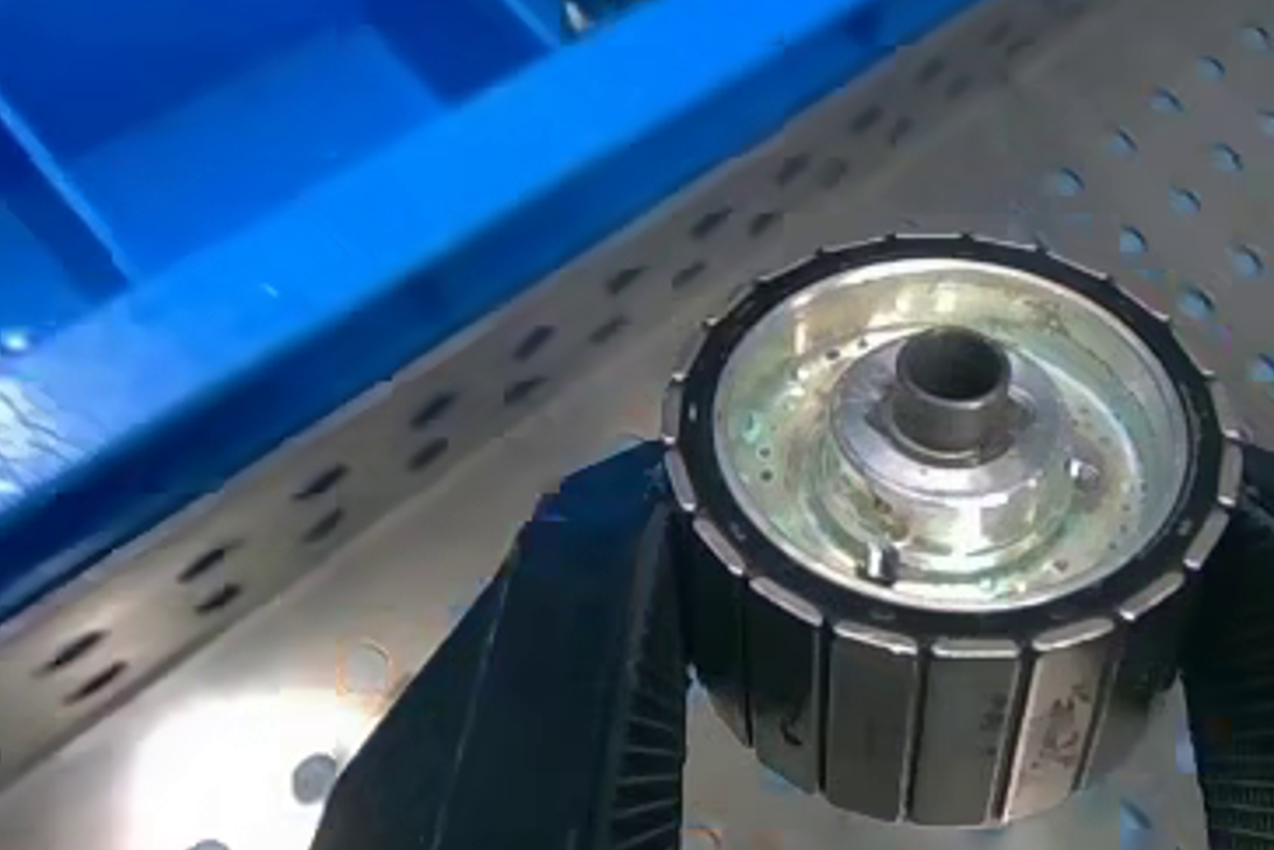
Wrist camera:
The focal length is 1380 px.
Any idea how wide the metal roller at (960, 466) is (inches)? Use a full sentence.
To fit around the metal roller at (960, 466), the fingers should spread 1.2 in.
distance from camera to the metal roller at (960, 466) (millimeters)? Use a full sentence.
The metal roller at (960, 466) appears at a camera distance of 86 mm.
